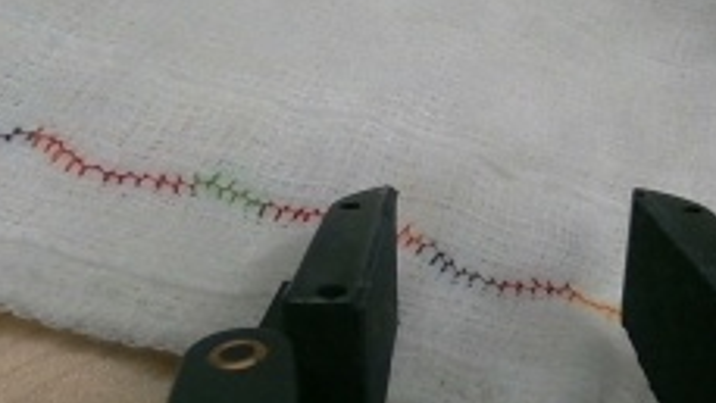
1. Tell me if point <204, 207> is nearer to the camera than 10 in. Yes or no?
yes
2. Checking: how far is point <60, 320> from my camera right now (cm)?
11.4
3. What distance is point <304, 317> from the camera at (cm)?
7.0
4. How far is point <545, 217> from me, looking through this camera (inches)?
5.2
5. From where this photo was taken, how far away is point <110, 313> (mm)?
116
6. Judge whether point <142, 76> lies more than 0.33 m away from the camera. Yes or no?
no
